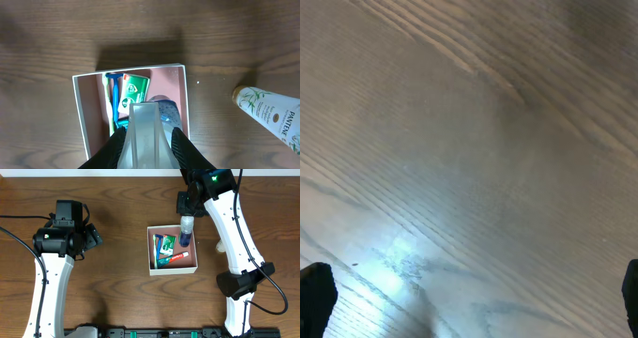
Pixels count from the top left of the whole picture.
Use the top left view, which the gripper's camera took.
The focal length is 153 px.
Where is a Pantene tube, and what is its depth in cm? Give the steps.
Pixel: (269, 112)
Edges: (263, 126), (287, 96)
Span in the image = √((287 - 263)² + (126 - 96)²) = 38 px
Actual span ≈ 5.5 cm
Distance = focal length · actual span / span in the image = 153 · 5.5 / 38 = 22.1 cm
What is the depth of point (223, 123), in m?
0.34
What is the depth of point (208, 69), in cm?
32.7
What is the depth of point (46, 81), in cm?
36.5
